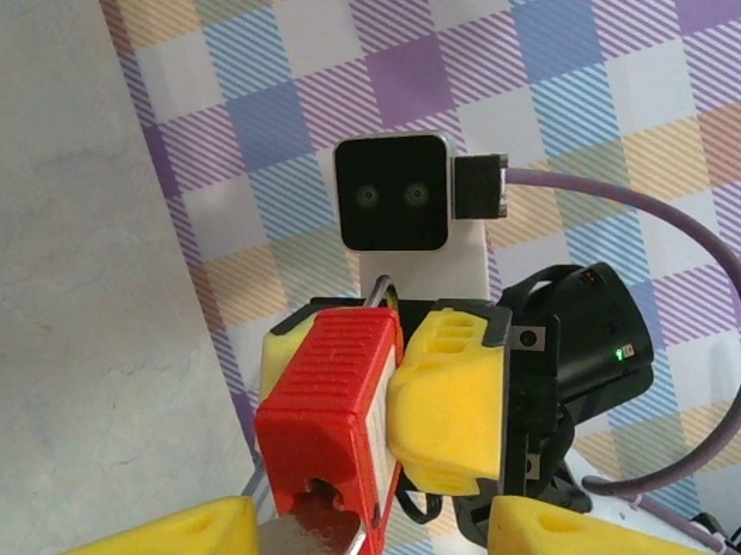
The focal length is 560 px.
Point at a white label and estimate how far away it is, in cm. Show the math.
Location: (383, 462)
Opposite edges: (381, 376), (381, 516)
Size in the image = 516 - 376 = 140 px
Actual size ≈ 2.9 cm
Depth = focal length × actual size / size in the image = 560 × 2.9 / 140 = 11.6 cm
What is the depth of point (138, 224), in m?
0.522
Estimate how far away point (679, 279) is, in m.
0.672
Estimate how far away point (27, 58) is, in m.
0.416
